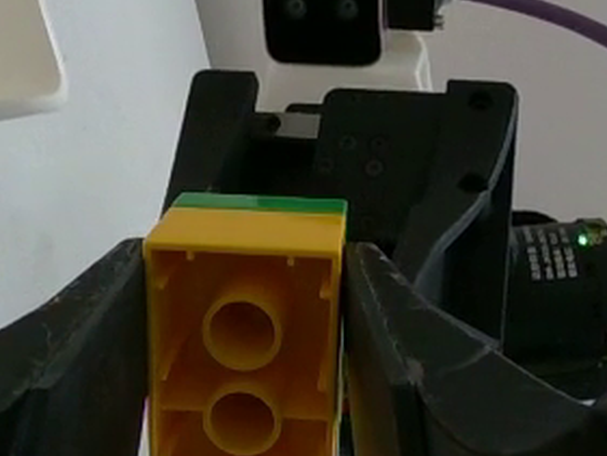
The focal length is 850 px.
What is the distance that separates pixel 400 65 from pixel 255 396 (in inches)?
6.78

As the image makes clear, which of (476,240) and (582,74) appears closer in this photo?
(476,240)

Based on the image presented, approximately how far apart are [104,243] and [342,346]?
0.415 metres

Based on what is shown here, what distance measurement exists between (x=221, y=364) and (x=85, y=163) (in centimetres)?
41.6

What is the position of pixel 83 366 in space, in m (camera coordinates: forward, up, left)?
(0.092, -0.015, 0.024)

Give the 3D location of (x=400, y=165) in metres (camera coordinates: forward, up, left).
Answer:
(0.248, 0.019, -0.028)

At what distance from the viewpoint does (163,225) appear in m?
0.140

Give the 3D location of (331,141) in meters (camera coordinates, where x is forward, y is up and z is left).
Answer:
(0.262, 0.027, -0.009)

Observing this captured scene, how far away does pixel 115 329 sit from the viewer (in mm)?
109

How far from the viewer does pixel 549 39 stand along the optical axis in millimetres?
770

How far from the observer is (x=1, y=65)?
0.335 m

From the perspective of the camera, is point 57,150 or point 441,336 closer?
point 441,336

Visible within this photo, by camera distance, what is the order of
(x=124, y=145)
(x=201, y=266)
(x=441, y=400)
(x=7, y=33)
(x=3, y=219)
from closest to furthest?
(x=441, y=400), (x=201, y=266), (x=7, y=33), (x=3, y=219), (x=124, y=145)

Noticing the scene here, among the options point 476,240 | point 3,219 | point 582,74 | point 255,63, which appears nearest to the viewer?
point 476,240

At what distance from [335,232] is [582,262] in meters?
0.191

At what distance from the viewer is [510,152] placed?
0.248 metres

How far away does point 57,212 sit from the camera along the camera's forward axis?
48.7 centimetres

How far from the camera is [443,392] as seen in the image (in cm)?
8.2

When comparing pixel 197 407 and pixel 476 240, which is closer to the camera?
pixel 197 407

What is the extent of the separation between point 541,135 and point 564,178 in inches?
1.77

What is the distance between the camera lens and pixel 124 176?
579mm

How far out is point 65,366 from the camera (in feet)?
0.290

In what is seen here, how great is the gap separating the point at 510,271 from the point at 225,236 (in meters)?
0.188
